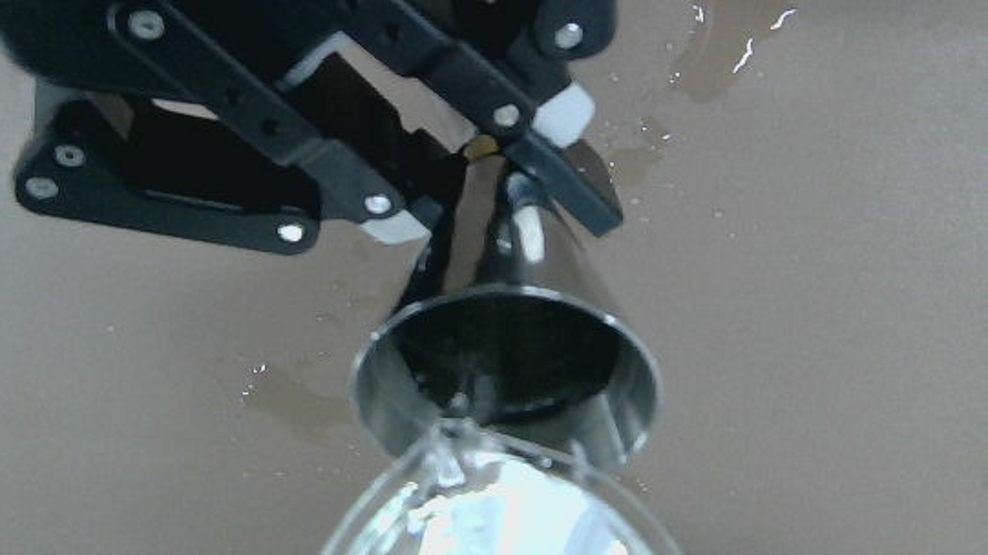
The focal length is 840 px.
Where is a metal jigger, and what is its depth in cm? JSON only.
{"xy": [506, 338], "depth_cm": 14.5}
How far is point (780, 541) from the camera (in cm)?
36.9
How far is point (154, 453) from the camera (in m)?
0.419
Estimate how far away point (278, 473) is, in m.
0.409
